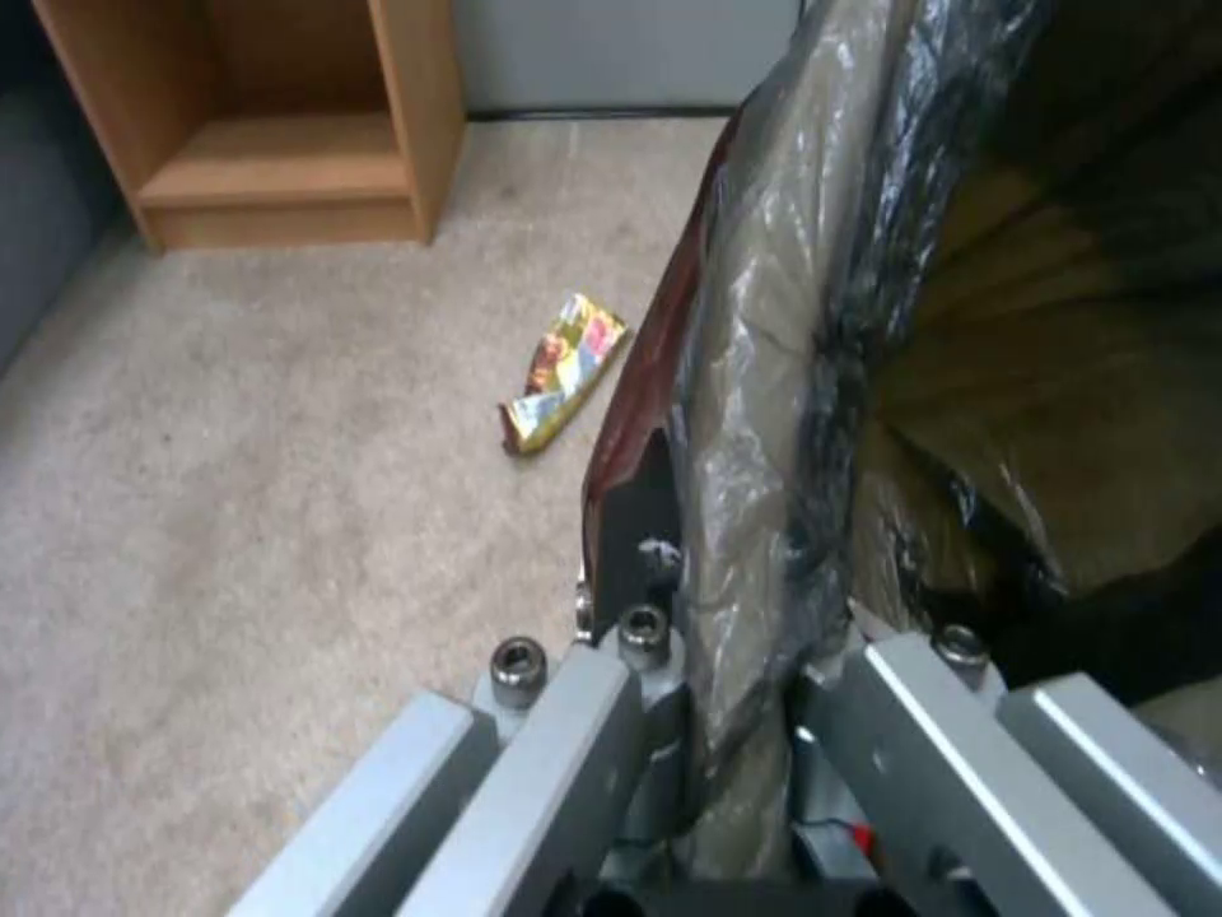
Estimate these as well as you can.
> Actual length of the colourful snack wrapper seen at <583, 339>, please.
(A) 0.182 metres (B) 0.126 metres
A
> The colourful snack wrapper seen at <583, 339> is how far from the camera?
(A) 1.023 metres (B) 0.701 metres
B
